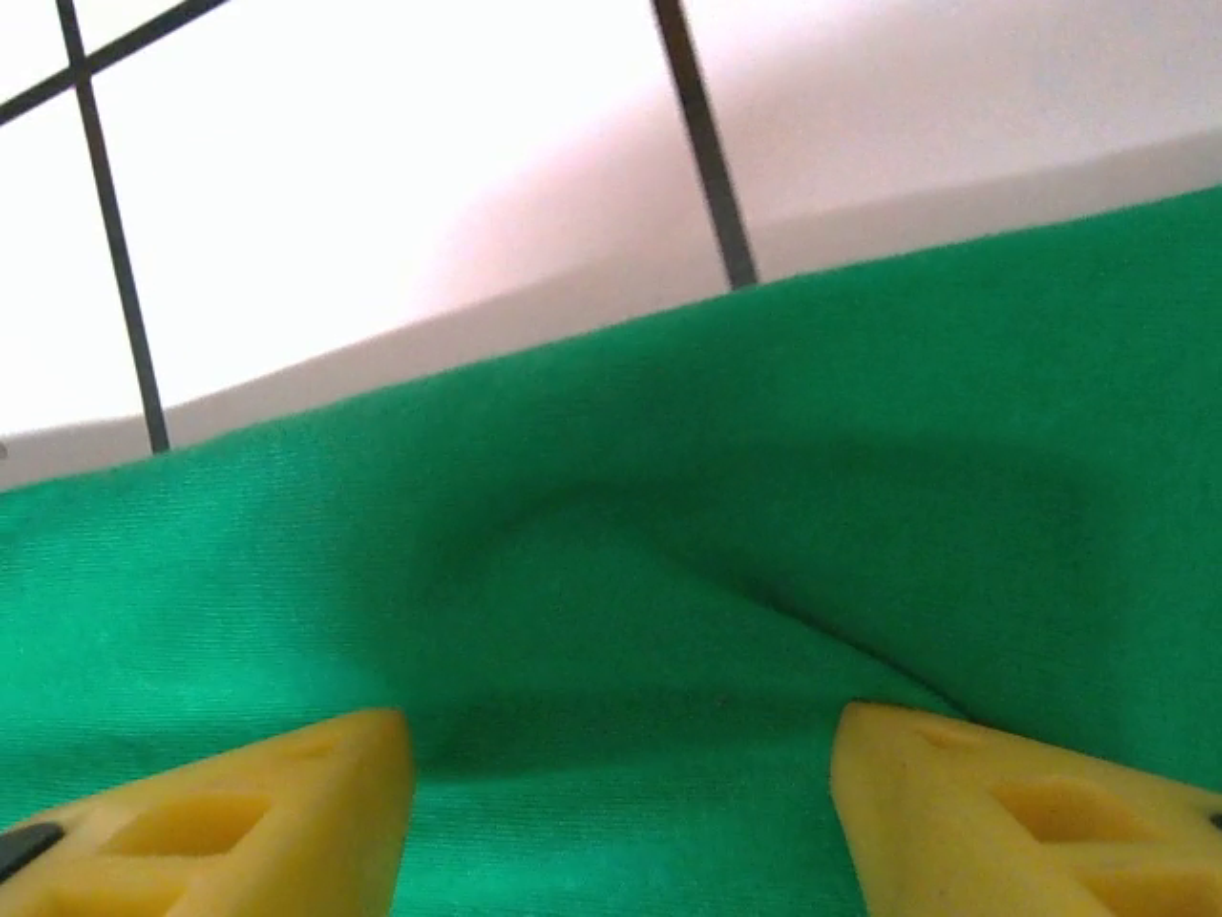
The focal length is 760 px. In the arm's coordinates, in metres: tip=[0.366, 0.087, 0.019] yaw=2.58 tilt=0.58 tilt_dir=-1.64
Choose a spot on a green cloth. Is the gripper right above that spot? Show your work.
Green cloth: at (621, 554)
Spot straight below the gripper: (631, 740)
Offset right in the picture ≈ 0.000 m
Offset up in the picture ≈ 0.023 m
Picture right, in the arm's axes = (cos(yaw), sin(yaw)) = (cos(2.58), sin(2.58)) = (-0.846, 0.533)
Picture up, in the arm's axes = (-sin(yaw), cos(yaw)) = (-0.533, -0.846)
Move = offset right × picture right + offset up × picture up = 0.000 × (-0.846, 0.533) + 0.023 × (-0.533, -0.846) = (-0.012, -0.019) m
New position = tip + move = (0.366, 0.087) + (-0.012, -0.019) = (0.354, 0.068) m
Length of the move = √((-0.012)² + (-0.019)²) = 0.022 m
Lined up (within 0.02 m)? 0.022 ≥ 0.02, so no
